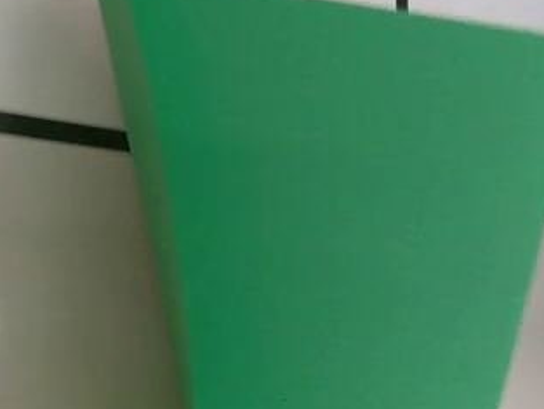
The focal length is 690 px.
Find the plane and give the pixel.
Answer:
[329, 234]

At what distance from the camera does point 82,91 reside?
4.71 inches

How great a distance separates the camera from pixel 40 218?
11.2 centimetres

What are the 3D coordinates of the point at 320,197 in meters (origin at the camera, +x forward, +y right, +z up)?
(0.109, 0.007, 0.001)

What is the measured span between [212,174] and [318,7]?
0.030m

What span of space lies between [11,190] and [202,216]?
0.033m

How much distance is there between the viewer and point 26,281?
110mm

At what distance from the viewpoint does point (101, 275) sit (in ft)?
0.386

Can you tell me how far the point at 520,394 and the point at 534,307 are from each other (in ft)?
0.076

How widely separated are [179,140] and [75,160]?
0.91 inches

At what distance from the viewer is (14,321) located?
4.24 inches

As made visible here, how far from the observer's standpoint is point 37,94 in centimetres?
11.5

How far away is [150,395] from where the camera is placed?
0.120 m

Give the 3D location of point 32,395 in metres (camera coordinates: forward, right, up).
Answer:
(0.108, -0.039, -0.032)

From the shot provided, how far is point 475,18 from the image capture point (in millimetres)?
185
